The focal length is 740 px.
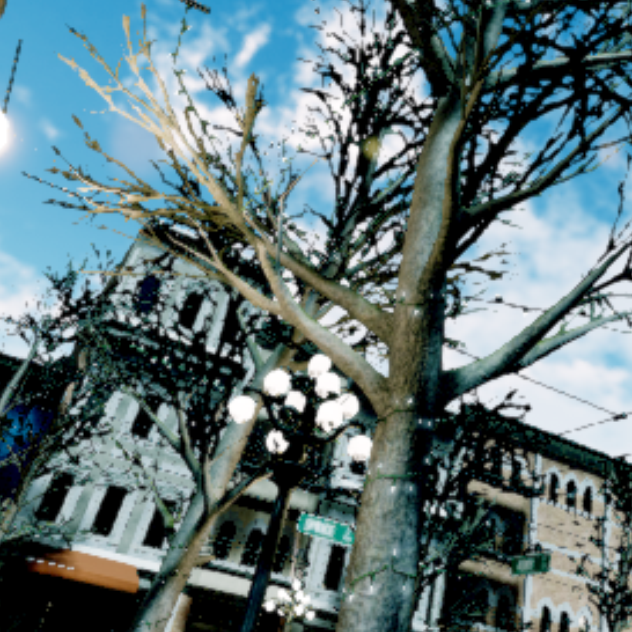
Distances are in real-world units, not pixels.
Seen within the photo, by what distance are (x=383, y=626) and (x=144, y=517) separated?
79.7 ft

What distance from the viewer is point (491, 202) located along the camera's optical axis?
386cm

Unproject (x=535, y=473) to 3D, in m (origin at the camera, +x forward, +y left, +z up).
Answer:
(31.23, -9.26, -6.29)

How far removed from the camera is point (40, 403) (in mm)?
26217

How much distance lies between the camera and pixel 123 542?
26332mm

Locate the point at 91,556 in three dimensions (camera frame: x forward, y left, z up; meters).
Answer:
(25.56, 6.00, -6.54)

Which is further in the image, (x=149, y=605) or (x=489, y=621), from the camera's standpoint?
(x=489, y=621)

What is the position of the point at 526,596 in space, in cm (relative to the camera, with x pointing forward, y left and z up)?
(3098, -861, -1068)

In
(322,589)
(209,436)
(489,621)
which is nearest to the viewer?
(209,436)

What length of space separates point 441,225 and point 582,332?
1.22m

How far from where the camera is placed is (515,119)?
4.07 m

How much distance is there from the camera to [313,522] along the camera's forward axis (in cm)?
2165

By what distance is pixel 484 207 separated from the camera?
3.87m

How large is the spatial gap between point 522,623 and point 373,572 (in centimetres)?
2833

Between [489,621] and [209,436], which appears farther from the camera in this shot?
[489,621]

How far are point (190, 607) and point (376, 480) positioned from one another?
24.3m

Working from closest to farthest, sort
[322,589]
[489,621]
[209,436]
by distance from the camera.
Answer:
[209,436] → [322,589] → [489,621]

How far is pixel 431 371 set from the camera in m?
4.08

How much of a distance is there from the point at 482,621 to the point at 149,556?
1261 centimetres

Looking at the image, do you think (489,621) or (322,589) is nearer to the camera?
(322,589)

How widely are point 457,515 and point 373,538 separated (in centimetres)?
2724

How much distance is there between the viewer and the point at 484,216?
3.88 m

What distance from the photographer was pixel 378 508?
3.83m
